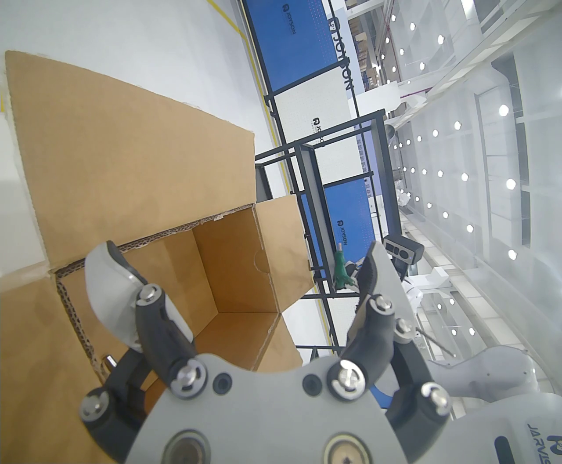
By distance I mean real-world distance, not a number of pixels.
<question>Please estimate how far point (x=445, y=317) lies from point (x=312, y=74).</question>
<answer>18.9 feet.</answer>
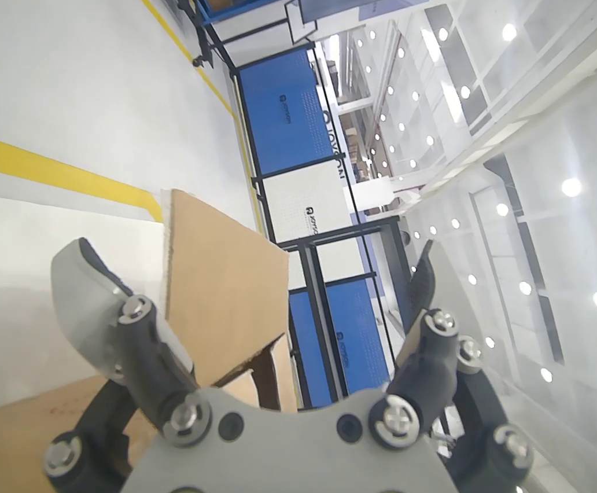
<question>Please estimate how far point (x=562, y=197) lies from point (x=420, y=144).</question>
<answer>8.4 feet.</answer>
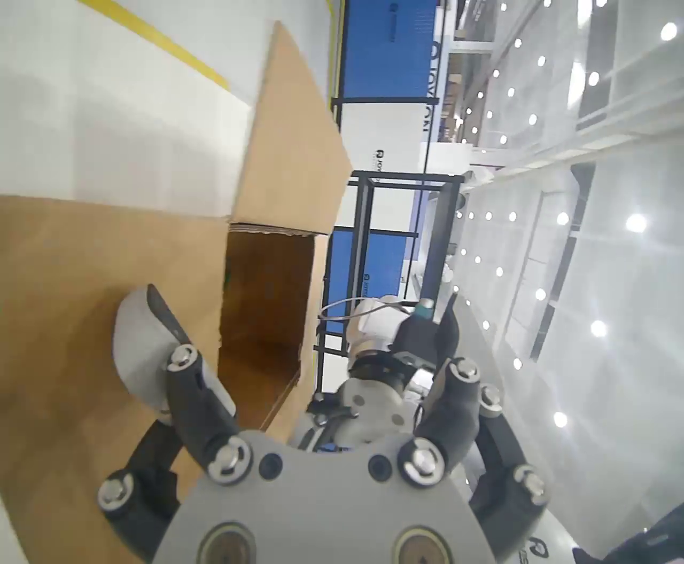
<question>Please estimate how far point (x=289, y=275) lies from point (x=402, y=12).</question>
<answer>11.4 feet.</answer>
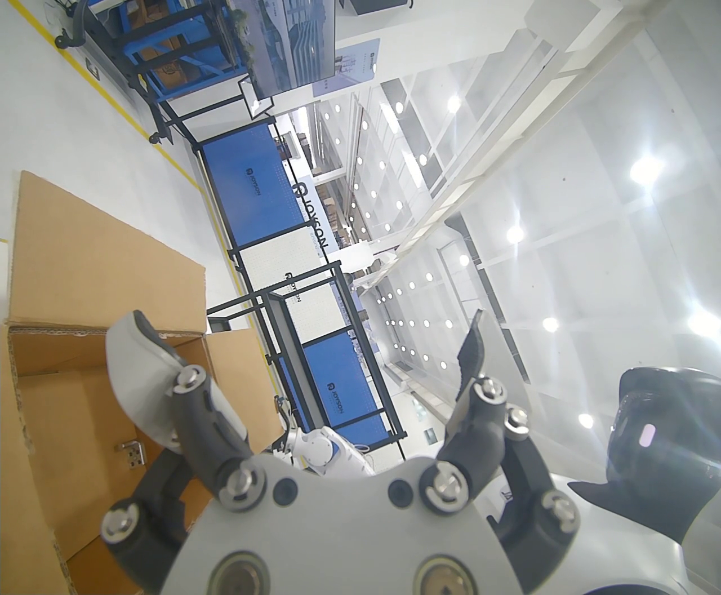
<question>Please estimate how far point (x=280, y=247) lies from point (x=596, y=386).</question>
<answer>18.8 feet.</answer>
